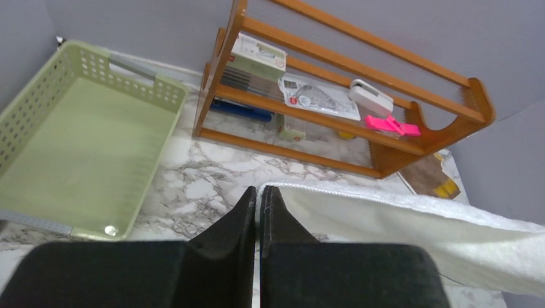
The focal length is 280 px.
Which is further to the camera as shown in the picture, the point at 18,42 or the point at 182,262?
the point at 18,42

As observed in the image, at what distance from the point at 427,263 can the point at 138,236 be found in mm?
498

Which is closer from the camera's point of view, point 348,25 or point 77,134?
point 348,25

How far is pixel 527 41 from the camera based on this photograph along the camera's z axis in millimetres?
593

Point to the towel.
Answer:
(411,224)

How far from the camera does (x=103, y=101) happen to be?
520mm

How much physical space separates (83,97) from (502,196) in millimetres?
1114

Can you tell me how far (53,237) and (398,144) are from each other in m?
0.63

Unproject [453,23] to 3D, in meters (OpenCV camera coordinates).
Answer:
(0.354, -0.267, 0.547)

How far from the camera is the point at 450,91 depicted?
2.198ft

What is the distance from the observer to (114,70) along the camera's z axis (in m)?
0.50

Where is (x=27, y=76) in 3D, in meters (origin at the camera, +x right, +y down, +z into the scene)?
(-0.425, -0.141, 0.475)

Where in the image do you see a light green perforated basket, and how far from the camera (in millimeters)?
(83, 141), 476 millimeters

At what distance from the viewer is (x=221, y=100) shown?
60.5cm

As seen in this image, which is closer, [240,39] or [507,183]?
[240,39]

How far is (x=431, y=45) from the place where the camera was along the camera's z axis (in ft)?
1.95

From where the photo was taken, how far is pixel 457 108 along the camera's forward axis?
47.5 centimetres

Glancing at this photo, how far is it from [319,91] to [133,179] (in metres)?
0.38

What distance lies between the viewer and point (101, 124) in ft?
1.65
